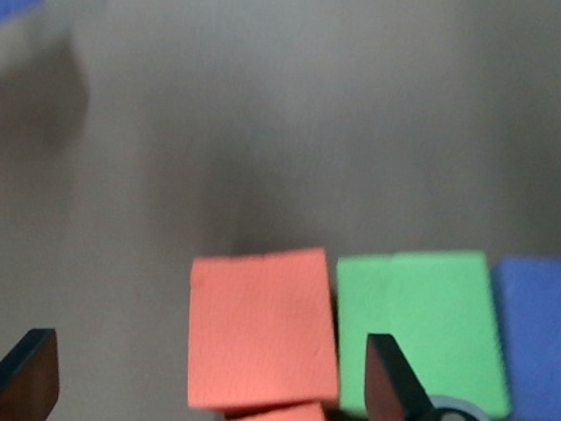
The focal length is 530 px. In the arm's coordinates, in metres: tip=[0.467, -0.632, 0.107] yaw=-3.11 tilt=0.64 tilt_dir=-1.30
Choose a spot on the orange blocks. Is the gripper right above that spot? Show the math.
Orange blocks: pixel (262, 328)
Where the gripper would land: (242, 381)
Error right in the picture ≈ 0.009 m
Error up in the picture ≈ 0.020 m
Picture right, in the arm's axes = (cos(yaw), sin(yaw)) = (cos(-3.11), sin(-3.11)) = (-1.000, -0.032)
Picture up, in the arm's axes = (-sin(yaw), cos(yaw)) = (0.032, -1.000)
Move = error right × picture right + error up × picture up = 0.009 × (-1.000, -0.032) + 0.020 × (0.032, -1.000) = (-0.008, -0.020) m
Goal = tip + move = (0.467, -0.632) + (-0.008, -0.020) = (0.459, -0.652) m
Distance to move = √((-0.008)² + (-0.020)²) = 0.022 m
Lined up (within 0.02 m)? 0.022 ≥ 0.02, so no
